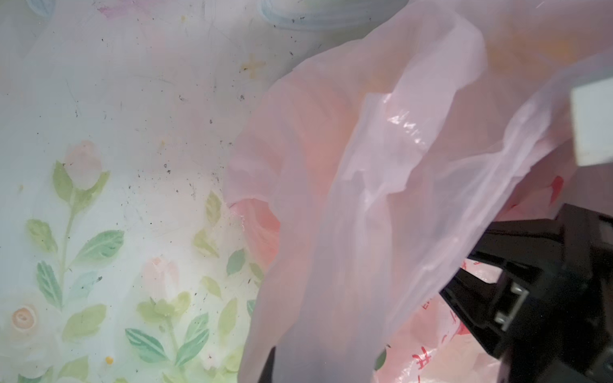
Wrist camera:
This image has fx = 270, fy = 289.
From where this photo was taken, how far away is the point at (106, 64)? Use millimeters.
Depth: 271 millimeters.

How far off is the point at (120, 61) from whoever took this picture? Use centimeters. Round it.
Somewhere near 27 centimeters.

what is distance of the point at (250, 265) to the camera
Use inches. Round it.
Maybe 10 inches.

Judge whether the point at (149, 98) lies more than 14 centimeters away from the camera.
Yep

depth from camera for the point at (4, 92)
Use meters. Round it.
0.27 meters from the camera.

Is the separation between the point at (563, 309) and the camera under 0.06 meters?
Nope

